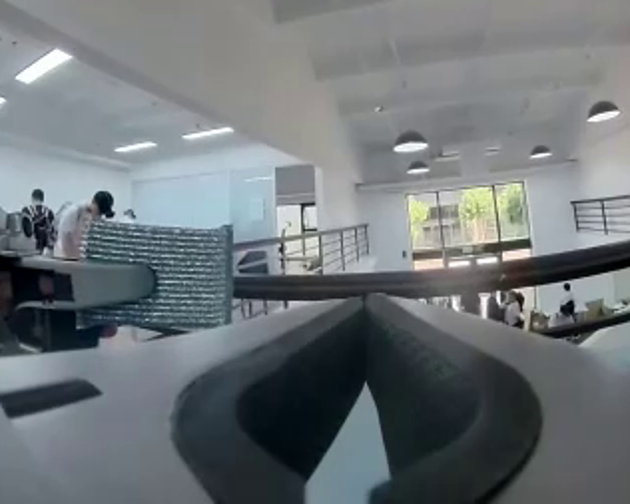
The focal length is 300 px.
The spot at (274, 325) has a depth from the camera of 10 cm.
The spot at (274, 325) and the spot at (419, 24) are 445 cm apart.
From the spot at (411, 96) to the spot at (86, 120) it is 629 cm.
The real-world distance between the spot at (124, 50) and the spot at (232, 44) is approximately 132 cm.
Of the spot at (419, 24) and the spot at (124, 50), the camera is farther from the spot at (419, 24).
